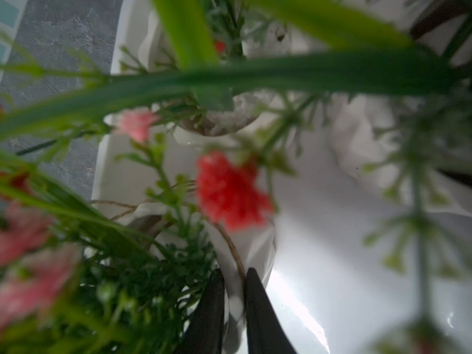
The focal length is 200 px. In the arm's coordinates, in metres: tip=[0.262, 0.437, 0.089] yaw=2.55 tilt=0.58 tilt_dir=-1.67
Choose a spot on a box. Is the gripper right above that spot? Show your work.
Box: at (355, 261)
Spot straight below the gripper: (237, 285)
Error right in the picture ≈ 0.067 m
Error up in the picture ≈ -0.007 m, ignoring height (the point only appears above the landing spot because of the viewpoint)
Picture right, in the arm's axes = (cos(yaw), sin(yaw)) = (cos(2.55), sin(2.55)) = (-0.830, 0.558)
Picture up, in the arm's axes = (-sin(yaw), cos(yaw)) = (-0.558, -0.830)
Move = error right · picture right + error up · picture up = 0.067 · (-0.830, 0.558) + (-0.007) · (-0.558, -0.830) = (-0.052, 0.043) m
New position = tip + move = (0.262, 0.437) + (-0.052, 0.043) = (0.210, 0.480) m
Distance to move = √((-0.052)² + 0.043²) = 0.067 m
Lined up (within 0.02 m)? 0.067 ≥ 0.02, so no
